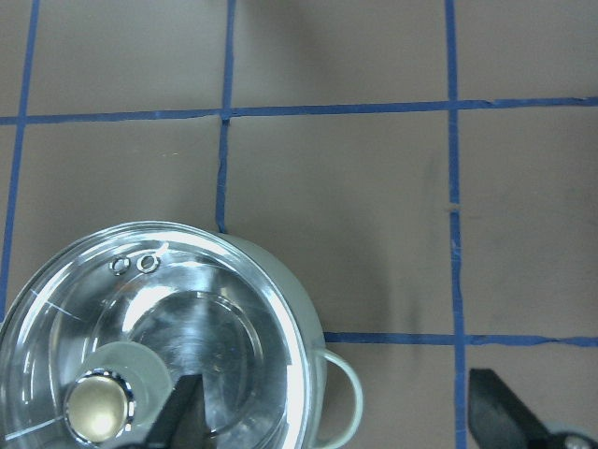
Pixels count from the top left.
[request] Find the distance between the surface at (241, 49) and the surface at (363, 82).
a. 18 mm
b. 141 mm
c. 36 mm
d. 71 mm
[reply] b
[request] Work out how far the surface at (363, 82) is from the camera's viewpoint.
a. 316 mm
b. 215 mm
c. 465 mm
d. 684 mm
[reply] c
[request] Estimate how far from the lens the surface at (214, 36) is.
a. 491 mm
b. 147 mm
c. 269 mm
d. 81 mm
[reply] a
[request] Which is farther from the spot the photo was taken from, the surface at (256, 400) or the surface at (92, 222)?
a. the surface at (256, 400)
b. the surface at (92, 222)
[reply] b
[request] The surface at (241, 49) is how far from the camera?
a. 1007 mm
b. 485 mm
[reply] b
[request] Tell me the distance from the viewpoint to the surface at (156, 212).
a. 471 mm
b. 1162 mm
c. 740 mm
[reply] a
